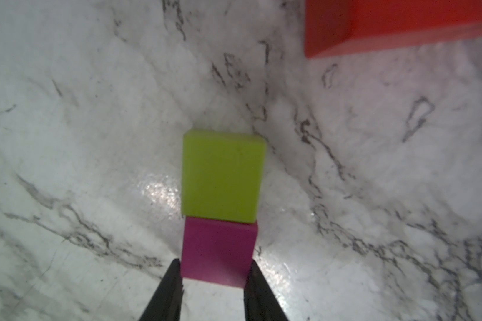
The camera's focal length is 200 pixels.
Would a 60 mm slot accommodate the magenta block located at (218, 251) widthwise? yes
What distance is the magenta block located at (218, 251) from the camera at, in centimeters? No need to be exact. 8
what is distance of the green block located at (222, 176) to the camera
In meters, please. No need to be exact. 0.07
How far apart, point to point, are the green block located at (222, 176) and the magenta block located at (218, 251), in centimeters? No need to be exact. 3
